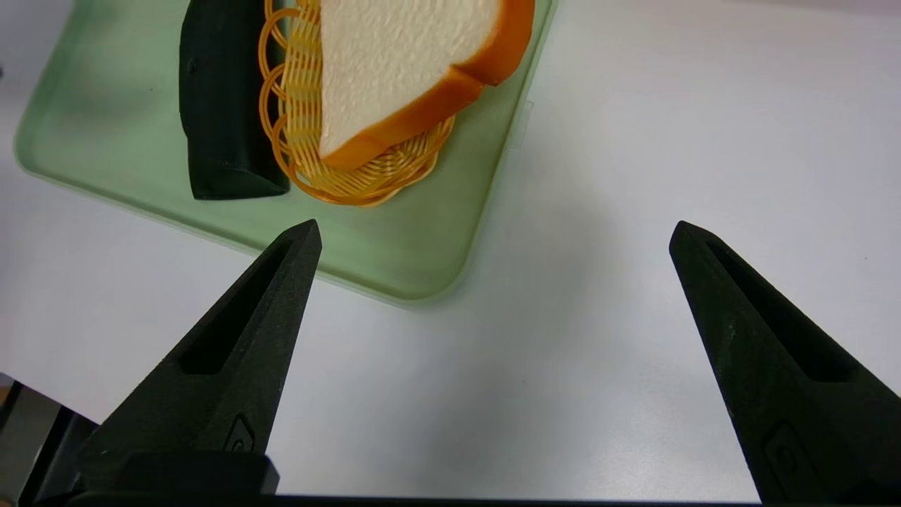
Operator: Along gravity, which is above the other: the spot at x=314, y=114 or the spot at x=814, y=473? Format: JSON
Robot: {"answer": "spot at x=814, y=473"}
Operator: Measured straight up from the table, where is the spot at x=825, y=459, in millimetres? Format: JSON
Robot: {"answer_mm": 184}
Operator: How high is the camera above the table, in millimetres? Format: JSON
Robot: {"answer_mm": 260}
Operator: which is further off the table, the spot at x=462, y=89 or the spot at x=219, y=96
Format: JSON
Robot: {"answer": "spot at x=462, y=89"}
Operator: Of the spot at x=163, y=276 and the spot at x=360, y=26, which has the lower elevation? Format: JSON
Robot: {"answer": "spot at x=163, y=276"}
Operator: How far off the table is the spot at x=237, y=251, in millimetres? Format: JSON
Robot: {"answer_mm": 0}
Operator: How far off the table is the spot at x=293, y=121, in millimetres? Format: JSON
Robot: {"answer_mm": 46}
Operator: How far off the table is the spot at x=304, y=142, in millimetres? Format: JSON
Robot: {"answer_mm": 41}
